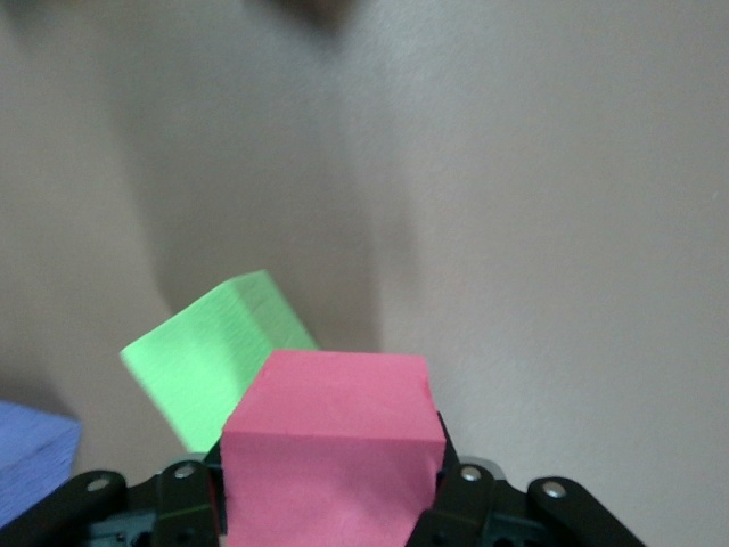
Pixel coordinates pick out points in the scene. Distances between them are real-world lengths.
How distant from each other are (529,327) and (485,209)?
69mm

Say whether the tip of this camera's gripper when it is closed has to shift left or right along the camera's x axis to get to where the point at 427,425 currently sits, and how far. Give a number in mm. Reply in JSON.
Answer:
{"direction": "right", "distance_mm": 27}

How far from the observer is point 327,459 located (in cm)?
11.4

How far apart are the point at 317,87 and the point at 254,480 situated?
194mm

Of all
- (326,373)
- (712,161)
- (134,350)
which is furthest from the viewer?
(712,161)

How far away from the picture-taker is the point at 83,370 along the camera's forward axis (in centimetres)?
25.5

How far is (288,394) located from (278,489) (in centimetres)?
2.8

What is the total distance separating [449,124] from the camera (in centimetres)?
23.1

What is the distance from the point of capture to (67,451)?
0.25 metres

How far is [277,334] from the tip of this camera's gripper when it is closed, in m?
0.06

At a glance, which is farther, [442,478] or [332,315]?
[332,315]

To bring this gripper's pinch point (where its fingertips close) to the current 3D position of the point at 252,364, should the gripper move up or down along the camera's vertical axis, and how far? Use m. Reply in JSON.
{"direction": "up", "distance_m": 0.026}

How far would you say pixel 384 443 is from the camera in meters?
0.11

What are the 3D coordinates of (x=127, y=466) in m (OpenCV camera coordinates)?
(-0.143, 0.112, 0.260)

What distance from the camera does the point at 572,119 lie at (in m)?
0.23

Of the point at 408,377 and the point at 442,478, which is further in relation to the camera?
the point at 408,377

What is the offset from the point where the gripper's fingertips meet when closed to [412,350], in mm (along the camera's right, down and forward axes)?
(35, -23, 80)

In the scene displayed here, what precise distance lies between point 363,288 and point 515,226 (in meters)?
0.09

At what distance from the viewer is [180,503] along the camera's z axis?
9.5 centimetres

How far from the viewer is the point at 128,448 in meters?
0.26

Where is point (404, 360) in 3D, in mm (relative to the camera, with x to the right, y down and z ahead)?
(14, 31, 169)

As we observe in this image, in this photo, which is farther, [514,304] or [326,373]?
[514,304]

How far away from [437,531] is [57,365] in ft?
0.85

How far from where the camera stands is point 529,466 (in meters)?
0.25

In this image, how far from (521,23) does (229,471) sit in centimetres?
24.1

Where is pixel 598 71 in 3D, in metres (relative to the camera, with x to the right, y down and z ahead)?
(0.119, -0.107, 0.225)

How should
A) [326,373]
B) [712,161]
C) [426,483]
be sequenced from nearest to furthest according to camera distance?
[426,483] < [326,373] < [712,161]
